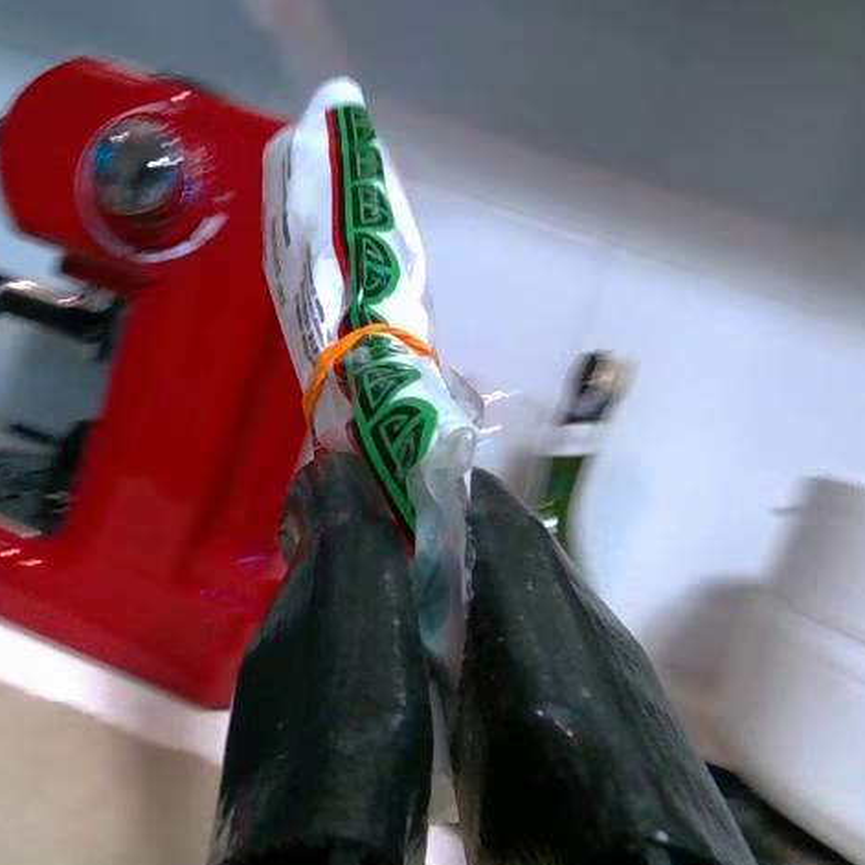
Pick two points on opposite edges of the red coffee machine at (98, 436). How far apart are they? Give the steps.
True size ~ 27.2 cm
Edge pixels: (21, 623), (236, 105)
Apparent size = sqrt((236 - 21)**2 + (623 - 105)**2) = 561 px
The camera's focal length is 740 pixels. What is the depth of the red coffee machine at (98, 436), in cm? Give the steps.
Distance = focal length * true size / apparent size = 740 * 27.2 / 561 = 35.9 cm
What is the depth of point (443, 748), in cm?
6.7
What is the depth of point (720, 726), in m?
0.402
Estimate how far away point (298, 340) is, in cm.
12.2
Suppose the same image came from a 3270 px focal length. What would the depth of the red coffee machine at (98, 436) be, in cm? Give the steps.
Distance = focal length * true size / apparent size = 3270 * 27.2 / 561 = 158.5 cm
